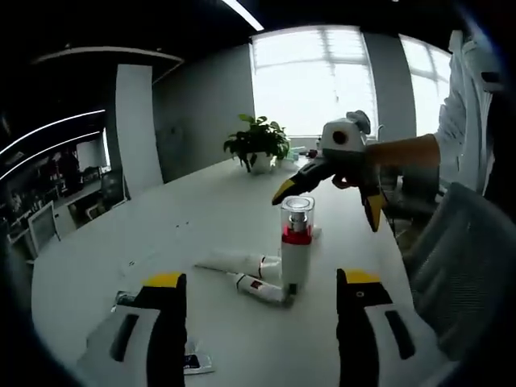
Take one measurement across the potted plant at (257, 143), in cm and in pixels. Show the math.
Physical span ≈ 29.9 cm
Endpoints: (245, 167), (269, 122)
Span in pixels = √((269 − 245)² + (167 − 122)²) = 51 px
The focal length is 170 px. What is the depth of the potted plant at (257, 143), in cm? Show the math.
Distance from the camera = focal length × physical span ÷ span in pixels = 170 × 29.9 ÷ 51 = 99.7 cm
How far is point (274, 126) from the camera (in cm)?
100.8
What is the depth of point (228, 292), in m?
0.257
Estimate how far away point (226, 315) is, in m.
0.211
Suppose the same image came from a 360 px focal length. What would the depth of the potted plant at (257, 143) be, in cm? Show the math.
Distance from the camera = focal length × physical span ÷ span in pixels = 360 × 29.9 ÷ 51 = 211.1 cm
